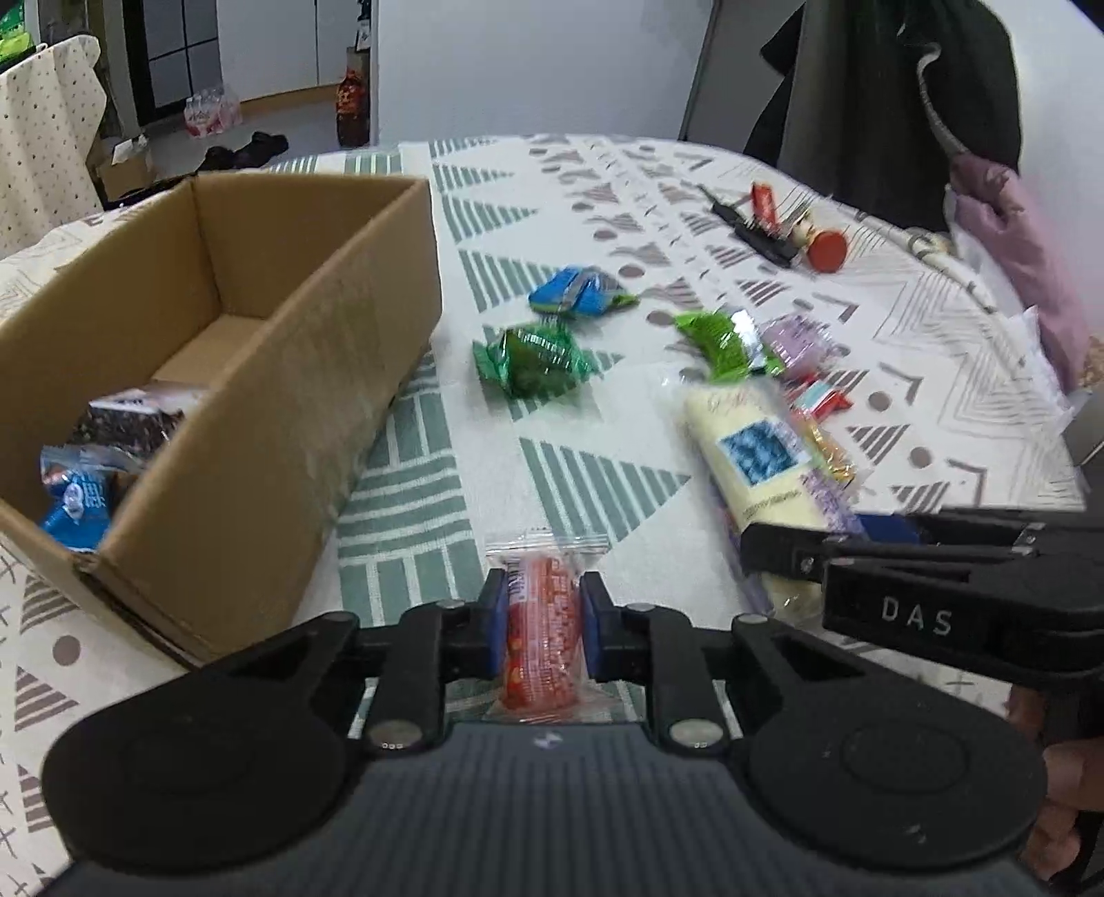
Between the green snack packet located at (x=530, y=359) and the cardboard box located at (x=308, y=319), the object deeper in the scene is the green snack packet.
